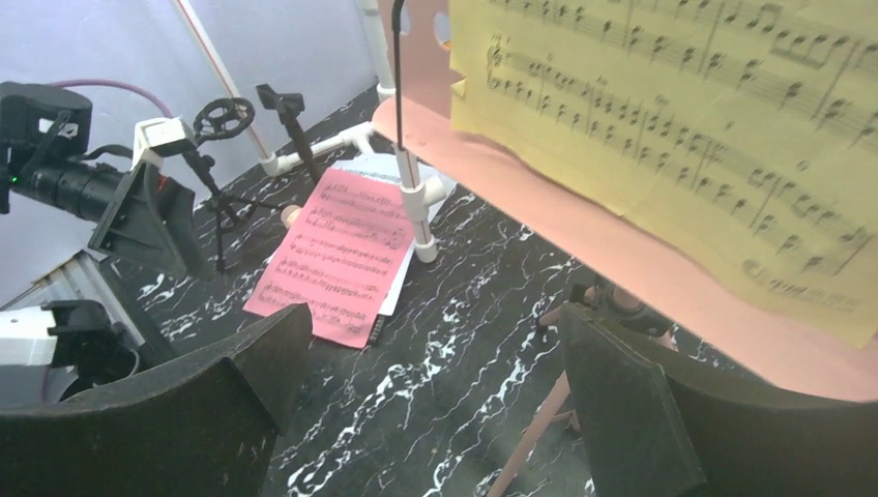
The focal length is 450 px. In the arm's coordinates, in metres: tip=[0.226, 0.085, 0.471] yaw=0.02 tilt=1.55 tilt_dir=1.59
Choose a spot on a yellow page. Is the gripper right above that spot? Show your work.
Yellow page: pixel (686, 106)
Going straight down, the gripper lands: below the picture
Gap right in the picture: about 0.091 m
Gap up in the picture: about 0.054 m
Picture right, in the arm's axes = (cos(yaw), sin(yaw)) = (cos(0.02), sin(0.02)) = (1.000, 0.020)
Picture up, in the arm's axes = (-sin(yaw), cos(yaw)) = (-0.020, 1.000)
Move = gap right * picture right + gap up * picture up = 0.091 * (1.000, 0.020) + 0.054 * (-0.020, 1.000) = (0.090, 0.056) m
Goal = tip + move = (0.226, 0.085) + (0.090, 0.056) = (0.316, 0.141) m
Distance to move = sqrt(0.090^2 + 0.056^2) = 0.106 m
Lined up (within 0.02 m)? 0.106 >= 0.02, so no
